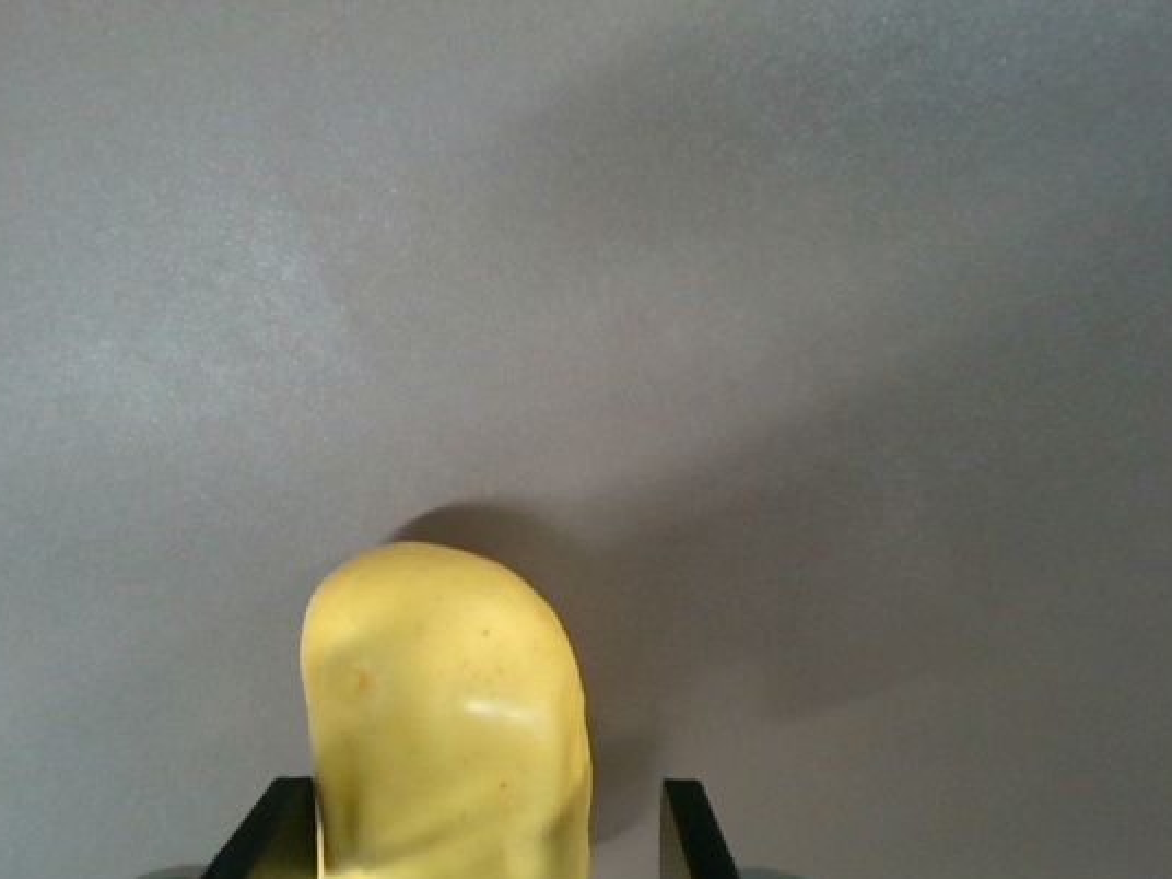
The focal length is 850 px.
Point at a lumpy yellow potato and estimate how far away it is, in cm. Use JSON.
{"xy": [438, 667], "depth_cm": 15.1}
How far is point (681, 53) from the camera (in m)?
0.150
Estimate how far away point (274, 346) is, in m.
0.176
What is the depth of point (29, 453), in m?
0.190
